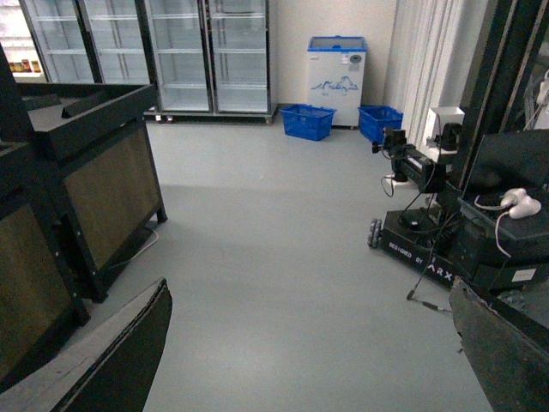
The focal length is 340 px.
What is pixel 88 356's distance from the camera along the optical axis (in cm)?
6.8

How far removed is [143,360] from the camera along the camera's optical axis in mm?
84

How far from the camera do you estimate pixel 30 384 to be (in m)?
0.062

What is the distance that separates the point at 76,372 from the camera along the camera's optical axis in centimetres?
6.4

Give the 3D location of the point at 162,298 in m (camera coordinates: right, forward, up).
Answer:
(-0.031, 0.093, -0.024)

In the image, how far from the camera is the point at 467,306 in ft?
0.297

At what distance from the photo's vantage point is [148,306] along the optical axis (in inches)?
3.34

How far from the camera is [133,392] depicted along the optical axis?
3.14 inches

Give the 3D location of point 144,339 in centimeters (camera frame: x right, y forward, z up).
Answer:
(-3.2, 8.3, -3.2)

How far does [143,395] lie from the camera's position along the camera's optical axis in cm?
8.5

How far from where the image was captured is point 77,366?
66mm
